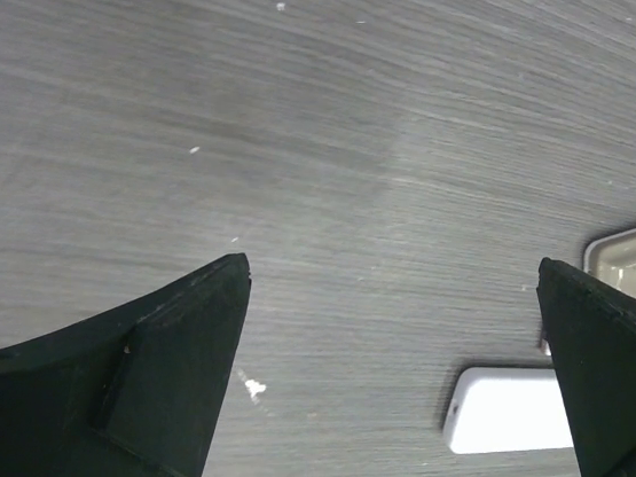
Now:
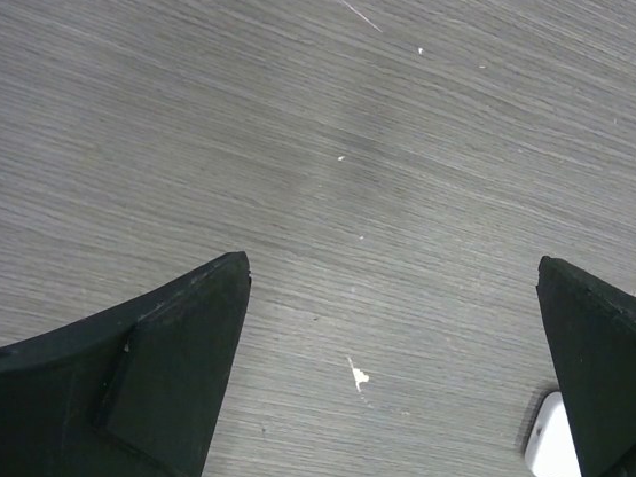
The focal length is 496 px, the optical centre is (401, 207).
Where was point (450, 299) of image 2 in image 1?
[349, 292]
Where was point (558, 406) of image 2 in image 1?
[476, 382]
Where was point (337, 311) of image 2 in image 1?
hidden
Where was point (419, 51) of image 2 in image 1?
[279, 6]
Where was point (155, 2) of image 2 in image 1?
out of view
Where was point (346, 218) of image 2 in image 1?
[213, 219]
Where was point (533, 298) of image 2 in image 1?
[442, 278]
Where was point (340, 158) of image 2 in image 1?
[194, 150]
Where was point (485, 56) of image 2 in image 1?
[364, 9]
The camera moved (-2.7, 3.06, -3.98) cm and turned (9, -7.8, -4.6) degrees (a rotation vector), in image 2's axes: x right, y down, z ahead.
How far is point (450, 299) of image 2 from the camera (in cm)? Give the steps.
In image 1: (349, 292)
Lens distortion: small
Without the rotation = (349, 292) rotated by (-9, 7.8, 4.6) degrees = (406, 372)
Shift in y = 372 - 299 = 73 px
Pixels from centre = 372 - 207 = 165 px
Depth = (focal length * move down - pixels from centre * move ahead) / shift = (496 * 3.06 - 165 * (-3.98)) / 73 = (1517.76 - (-656.7)) / 73 = 2174.46 / 73 = 29.8 cm
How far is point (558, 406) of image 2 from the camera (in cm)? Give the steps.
In image 1: (476, 382)
Lens distortion: small
Without the rotation = (476, 382) rotated by (-9, 7.8, 4.6) degrees = (536, 492)
Shift in y = 492 - 406 = 86 px
Pixels from centre = 492 - 207 = 285 px
Depth = (focal length * move down - pixels from centre * move ahead) / shift = (496 * 3.06 - 285 * (-3.98)) / 86 = (1517.76 - (-1134.3)) / 86 = 2652.06 / 86 = 30.8 cm
